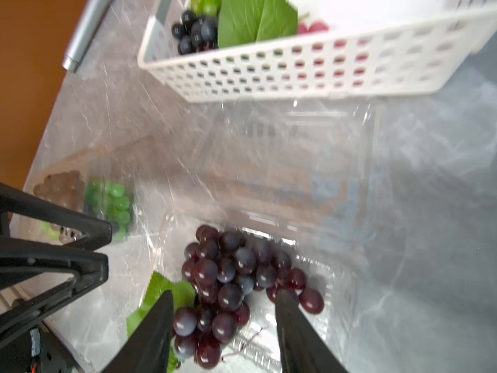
Calculate the gripper-frame translation, excluding approach, that aligns the gripper with the white basket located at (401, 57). (in mm) Answer: 120 mm right / 95 mm up
Aligning with the green leaf located at (252, 21). Lateral correction? Vertical correction? (in mm) Answer: 23 mm right / 123 mm up
How far forward is the green leaf located at (252, 21), measured from the fingertips along where the gripper points? (in mm) Answer: 159 mm
how far ahead along the gripper direction is the white basket
(in mm) Answer: 101 mm
